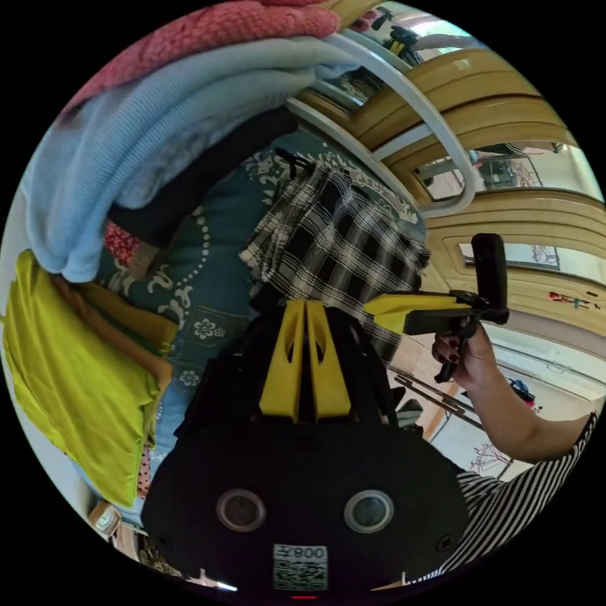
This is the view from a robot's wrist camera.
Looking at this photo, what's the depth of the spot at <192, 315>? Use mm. About 362 millimetres
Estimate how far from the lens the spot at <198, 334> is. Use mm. About 375 millimetres
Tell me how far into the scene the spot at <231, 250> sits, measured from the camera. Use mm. About 375 millimetres
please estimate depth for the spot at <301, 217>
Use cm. About 30.8 centimetres
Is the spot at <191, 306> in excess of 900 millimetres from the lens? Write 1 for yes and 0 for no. 0
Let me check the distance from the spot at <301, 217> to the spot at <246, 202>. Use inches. About 6.6 inches
